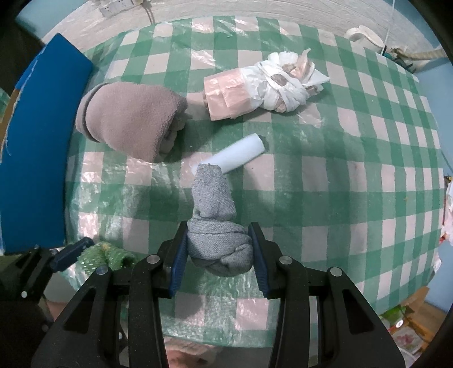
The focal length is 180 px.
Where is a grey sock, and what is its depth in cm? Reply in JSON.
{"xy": [218, 235], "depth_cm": 9.9}
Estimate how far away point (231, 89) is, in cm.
13.6
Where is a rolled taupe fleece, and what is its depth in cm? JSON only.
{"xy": [127, 124], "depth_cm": 11.0}
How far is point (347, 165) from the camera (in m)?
0.153
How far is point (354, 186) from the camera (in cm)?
14.9
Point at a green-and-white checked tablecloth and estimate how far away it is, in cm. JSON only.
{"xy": [354, 181], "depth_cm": 15.0}
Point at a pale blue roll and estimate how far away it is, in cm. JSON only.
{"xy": [241, 154], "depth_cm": 15.5}
